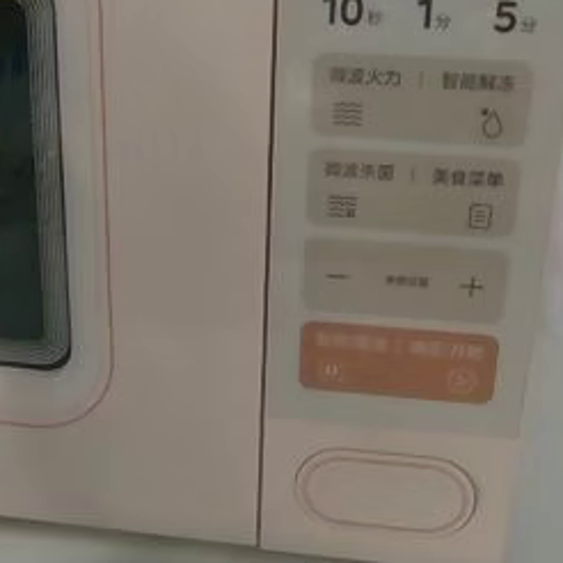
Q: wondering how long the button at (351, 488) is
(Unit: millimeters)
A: 57 mm
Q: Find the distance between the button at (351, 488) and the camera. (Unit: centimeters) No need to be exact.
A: 29 cm
